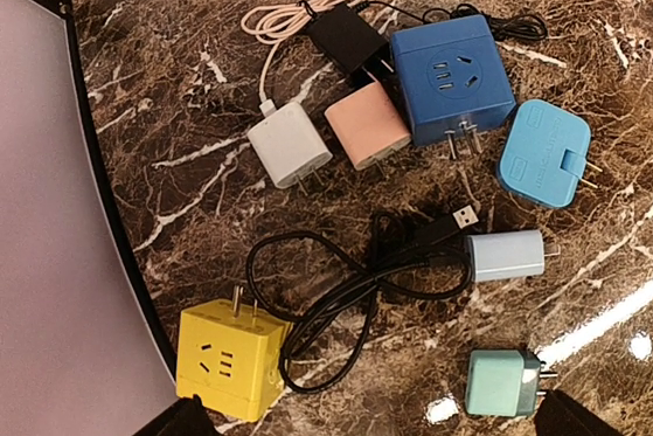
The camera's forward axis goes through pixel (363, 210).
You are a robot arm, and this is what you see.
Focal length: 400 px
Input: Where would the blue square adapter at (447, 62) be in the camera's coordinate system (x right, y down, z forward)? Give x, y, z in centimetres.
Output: (4.7, -8.2, 21.0)
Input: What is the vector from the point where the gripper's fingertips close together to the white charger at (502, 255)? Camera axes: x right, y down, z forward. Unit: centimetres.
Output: (7.6, -2.9, 12.4)
